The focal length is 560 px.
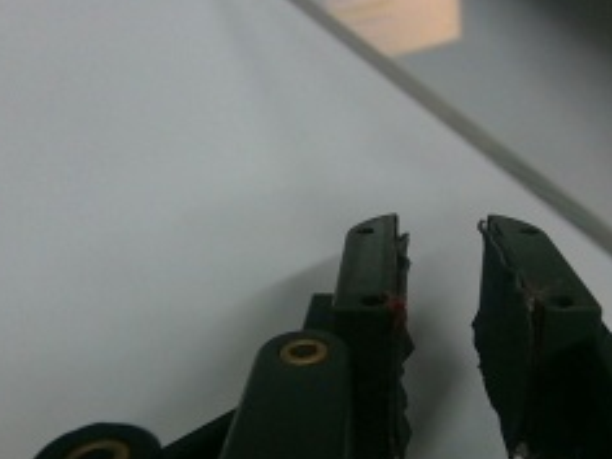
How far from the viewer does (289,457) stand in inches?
2.20

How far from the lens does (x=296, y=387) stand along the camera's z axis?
0.217 feet

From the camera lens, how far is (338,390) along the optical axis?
0.065m

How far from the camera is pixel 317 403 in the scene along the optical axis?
63mm

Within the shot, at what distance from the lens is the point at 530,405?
2.96 inches

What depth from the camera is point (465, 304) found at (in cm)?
15.0

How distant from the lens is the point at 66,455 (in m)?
0.063

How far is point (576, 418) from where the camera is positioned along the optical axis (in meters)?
0.074

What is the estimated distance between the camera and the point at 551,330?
0.072 metres
